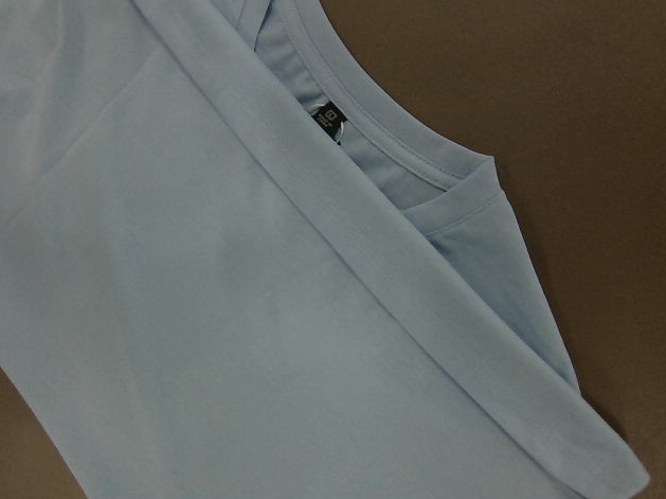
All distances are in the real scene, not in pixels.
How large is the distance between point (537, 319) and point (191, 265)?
0.212 m

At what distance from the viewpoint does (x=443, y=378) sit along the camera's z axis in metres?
0.274

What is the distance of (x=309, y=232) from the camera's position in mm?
295

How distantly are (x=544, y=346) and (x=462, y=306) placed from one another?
46 millimetres

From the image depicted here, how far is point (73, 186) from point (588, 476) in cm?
37.0

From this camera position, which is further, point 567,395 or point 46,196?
point 46,196

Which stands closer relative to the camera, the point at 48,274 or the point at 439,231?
the point at 439,231

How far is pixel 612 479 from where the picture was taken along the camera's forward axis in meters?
0.246

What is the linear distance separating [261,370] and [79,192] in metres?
0.184

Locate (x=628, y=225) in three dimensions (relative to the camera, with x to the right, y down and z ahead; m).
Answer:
(0.146, -0.012, 0.241)

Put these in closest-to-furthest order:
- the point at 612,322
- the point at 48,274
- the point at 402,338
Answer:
1. the point at 612,322
2. the point at 402,338
3. the point at 48,274

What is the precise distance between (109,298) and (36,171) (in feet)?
0.373

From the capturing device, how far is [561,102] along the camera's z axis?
248mm

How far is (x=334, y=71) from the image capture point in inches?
11.24

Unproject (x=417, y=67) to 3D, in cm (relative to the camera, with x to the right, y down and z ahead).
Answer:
(4.7, -10.1, 27.0)

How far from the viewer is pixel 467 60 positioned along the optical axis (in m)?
0.262

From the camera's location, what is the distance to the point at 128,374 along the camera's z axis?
1.120 feet

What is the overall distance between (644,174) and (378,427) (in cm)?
19.3

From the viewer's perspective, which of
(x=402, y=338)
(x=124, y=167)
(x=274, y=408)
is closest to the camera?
(x=402, y=338)

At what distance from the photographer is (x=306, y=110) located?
29.1 cm

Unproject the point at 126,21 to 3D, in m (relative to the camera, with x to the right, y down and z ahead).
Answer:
(-0.141, -0.155, 0.332)

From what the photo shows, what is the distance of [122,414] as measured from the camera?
1.137 feet
